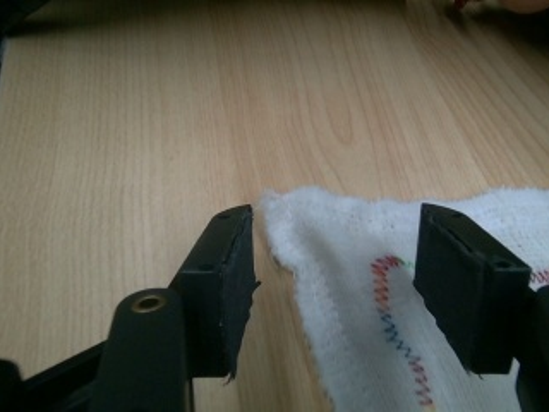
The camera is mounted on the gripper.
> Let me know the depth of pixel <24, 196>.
12.9 centimeters
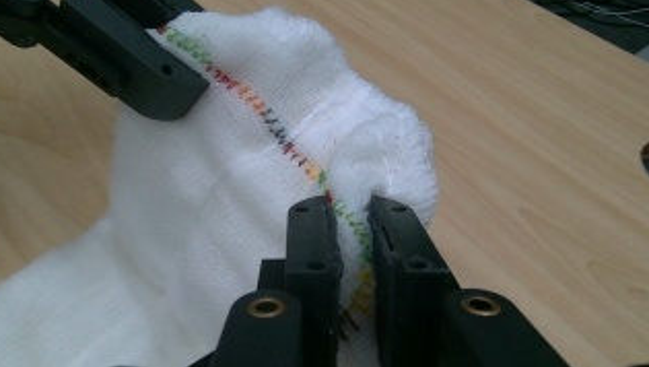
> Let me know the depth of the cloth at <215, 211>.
11.6 centimeters
